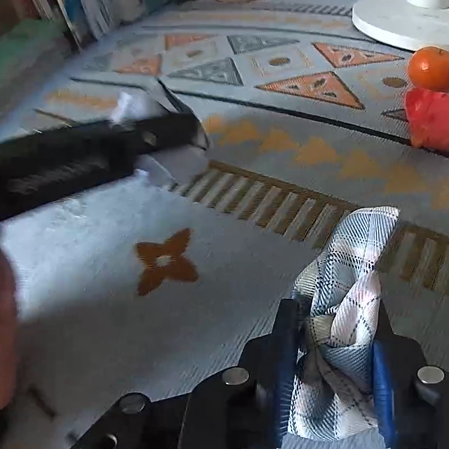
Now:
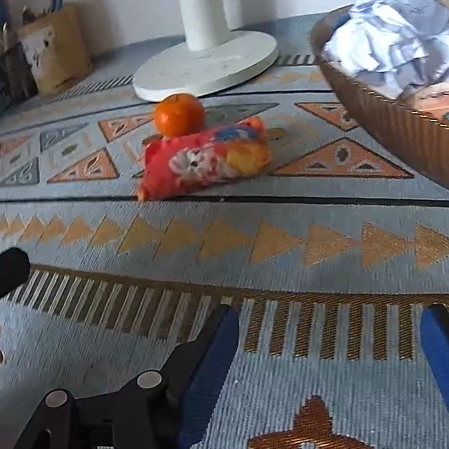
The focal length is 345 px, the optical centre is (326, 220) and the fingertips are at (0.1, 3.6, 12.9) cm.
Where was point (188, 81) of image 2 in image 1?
[425, 36]
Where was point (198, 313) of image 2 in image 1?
out of view
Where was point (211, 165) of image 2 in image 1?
out of view
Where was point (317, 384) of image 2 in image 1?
out of view
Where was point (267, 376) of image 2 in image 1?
out of view
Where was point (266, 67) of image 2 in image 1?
out of view
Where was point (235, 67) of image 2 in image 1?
out of view
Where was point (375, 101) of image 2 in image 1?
out of view
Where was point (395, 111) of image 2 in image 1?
out of view
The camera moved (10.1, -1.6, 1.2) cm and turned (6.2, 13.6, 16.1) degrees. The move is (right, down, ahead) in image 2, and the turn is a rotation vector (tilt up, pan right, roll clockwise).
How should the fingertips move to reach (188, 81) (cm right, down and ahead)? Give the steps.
Match in image 1: (425, 36)
Lens distortion: too large to triangulate
Estimated depth: about 27.3 cm
Right of the camera: about -12.3 cm
Down from the camera: about -12.5 cm
From the fingertips = (right, down, depth) - fingertips = (-12.3, -12.5, 27.3) - (0.1, 3.6, 12.9) = (-12.4, -16.1, 14.4) cm
Between the fingers? no
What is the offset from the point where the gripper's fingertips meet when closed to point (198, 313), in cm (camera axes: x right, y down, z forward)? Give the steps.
Match in image 1: out of view, so can't triangulate
Estimated depth: about 14.3 cm
Right of the camera: about -5.8 cm
Down from the camera: about 4.2 cm
From the fingertips = (right, down, depth) - fingertips = (-5.8, 4.2, 14.3) - (0.1, 3.6, 12.9) = (-5.9, 0.6, 1.4) cm
Between the fingers? no
